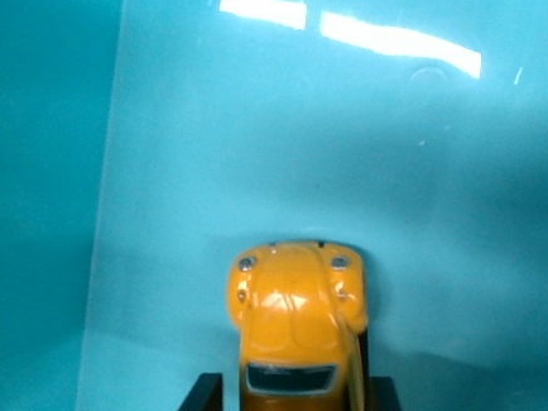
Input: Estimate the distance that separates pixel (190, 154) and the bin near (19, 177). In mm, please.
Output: Approx. 56 mm.
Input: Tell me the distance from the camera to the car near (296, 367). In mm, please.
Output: Approx. 145 mm.
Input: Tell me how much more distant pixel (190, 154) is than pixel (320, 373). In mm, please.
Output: Approx. 45 mm.
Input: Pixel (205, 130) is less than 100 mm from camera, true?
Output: No.
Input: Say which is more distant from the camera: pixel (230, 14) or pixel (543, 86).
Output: Pixel (230, 14).
